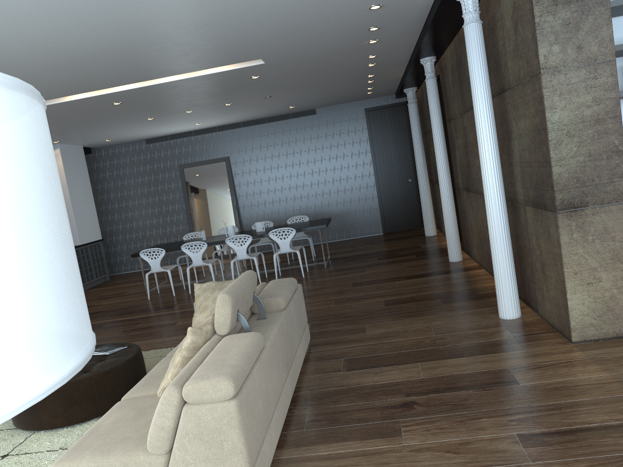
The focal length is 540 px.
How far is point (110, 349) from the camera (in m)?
4.613
